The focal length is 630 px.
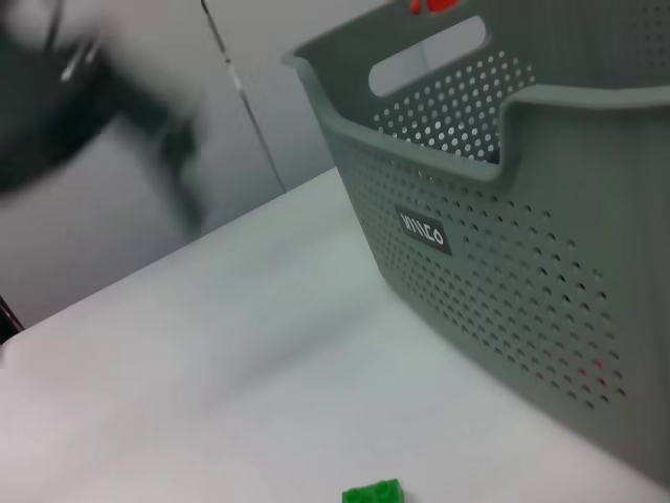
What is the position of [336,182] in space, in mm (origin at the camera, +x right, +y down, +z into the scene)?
(-5, -83, 732)

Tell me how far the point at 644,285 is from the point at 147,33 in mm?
674

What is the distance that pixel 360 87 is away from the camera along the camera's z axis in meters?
0.48

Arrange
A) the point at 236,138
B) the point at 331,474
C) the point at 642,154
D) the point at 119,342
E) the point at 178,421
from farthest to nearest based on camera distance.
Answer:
1. the point at 236,138
2. the point at 119,342
3. the point at 178,421
4. the point at 331,474
5. the point at 642,154

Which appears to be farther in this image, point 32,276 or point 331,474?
point 32,276

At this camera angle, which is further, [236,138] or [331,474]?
[236,138]

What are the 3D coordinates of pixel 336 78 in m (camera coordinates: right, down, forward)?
(-0.003, -0.131, 0.472)

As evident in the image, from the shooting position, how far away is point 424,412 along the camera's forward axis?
1.247 feet

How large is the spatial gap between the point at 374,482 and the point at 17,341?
0.49 m

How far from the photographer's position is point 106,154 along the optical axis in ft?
2.57

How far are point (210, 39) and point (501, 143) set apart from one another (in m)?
0.61

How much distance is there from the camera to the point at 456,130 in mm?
530

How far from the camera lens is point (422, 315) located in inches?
17.33

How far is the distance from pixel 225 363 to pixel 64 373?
181mm

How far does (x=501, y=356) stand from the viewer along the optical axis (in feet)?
1.14

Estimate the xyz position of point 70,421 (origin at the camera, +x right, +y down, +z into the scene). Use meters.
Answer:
(-0.215, 0.133, 0.510)

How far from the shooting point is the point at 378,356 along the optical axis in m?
0.44

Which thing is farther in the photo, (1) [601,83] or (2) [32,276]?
(2) [32,276]

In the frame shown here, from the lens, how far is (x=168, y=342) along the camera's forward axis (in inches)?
22.10

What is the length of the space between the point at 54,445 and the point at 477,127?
1.384ft

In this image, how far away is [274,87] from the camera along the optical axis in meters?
0.81

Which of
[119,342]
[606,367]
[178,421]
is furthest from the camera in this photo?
[119,342]

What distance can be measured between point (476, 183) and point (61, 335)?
524mm
